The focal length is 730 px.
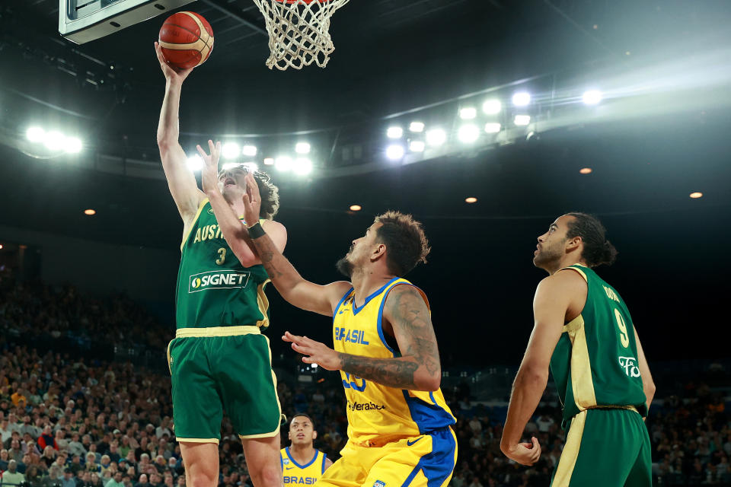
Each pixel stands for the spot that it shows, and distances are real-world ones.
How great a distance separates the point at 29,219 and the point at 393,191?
10.3 m

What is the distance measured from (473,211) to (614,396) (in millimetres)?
15264

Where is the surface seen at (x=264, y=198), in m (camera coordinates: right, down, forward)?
(-0.64, -0.28, 4.64)

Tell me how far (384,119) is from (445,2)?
9.61ft

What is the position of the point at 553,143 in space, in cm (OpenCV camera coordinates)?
(377, -200, 1463)

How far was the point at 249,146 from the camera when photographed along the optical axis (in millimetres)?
16125

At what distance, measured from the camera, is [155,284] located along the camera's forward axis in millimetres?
22797

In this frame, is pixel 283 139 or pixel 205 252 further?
pixel 283 139

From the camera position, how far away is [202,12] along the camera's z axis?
45.9 ft

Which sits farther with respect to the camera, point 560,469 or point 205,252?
point 205,252

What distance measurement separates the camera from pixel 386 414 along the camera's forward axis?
344 centimetres

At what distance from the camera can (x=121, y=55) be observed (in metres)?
15.8

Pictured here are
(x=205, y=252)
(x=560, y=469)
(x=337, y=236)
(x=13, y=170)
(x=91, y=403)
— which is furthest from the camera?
(x=337, y=236)

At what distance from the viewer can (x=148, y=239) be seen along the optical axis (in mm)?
22000

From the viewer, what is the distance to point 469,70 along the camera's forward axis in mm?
15570

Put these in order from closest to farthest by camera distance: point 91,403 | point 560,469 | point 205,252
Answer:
point 560,469 → point 205,252 → point 91,403

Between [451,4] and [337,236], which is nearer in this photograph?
[451,4]

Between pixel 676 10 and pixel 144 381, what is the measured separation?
12993 mm

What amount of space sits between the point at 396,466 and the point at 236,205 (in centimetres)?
195

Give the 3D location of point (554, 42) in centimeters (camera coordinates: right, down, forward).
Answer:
(372, -396, 1438)

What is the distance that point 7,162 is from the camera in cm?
1587

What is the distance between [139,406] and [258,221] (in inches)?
475

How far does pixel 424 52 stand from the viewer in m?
15.6
